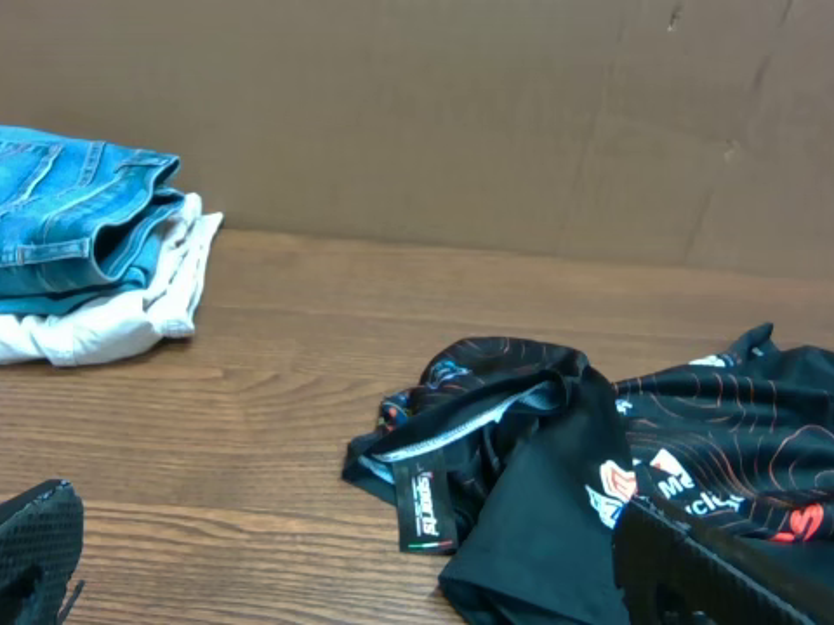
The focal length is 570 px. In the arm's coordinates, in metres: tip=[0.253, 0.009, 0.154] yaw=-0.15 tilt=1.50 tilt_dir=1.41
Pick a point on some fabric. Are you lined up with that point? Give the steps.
Fabric: pixel (758, 448)
Spot straight below the gripper: below the picture
Offset right in the picture ≈ 0.263 m
Offset up in the picture ≈ 0.191 m
Picture right, in the arm's axes = (cos(yaw), sin(yaw)) = (cos(-0.15), sin(-0.15)) = (0.989, -0.149)
Picture up, in the arm's axes = (-sin(yaw), cos(yaw)) = (0.149, 0.989)
Move = offset right × picture right + offset up × picture up = 0.263 × (0.989, -0.149) + 0.191 × (0.149, 0.989) = (0.289, 0.150) m
Goal = tip + move = (0.253, 0.009) + (0.289, 0.150) = (0.542, 0.159) m
Length of the move = √(0.289² + 0.150²) = 0.326 m
Lined up (within 0.02 m)? 0.326 ≥ 0.02, so no
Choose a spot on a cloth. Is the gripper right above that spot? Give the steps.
Cloth: pixel (113, 328)
Spot straight below the gripper: below the picture
Offset right in the picture ≈ -0.148 m
Offset up in the picture ≈ 0.254 m
Picture right, in the arm's axes = (cos(yaw), sin(yaw)) = (cos(-0.15), sin(-0.15)) = (0.989, -0.149)
Picture up, in the arm's axes = (-sin(yaw), cos(yaw)) = (0.149, 0.989)
Move = offset right × picture right + offset up × picture up = -0.148 × (0.989, -0.149) + 0.254 × (0.149, 0.989) = (-0.109, 0.273) m
Goal = tip + move = (0.253, 0.009) + (-0.109, 0.273) = (0.144, 0.282) m
Length of the move = √((-0.109)² + 0.273²) = 0.294 m
Lined up (within 0.02 m)? 0.294 ≥ 0.02, so no
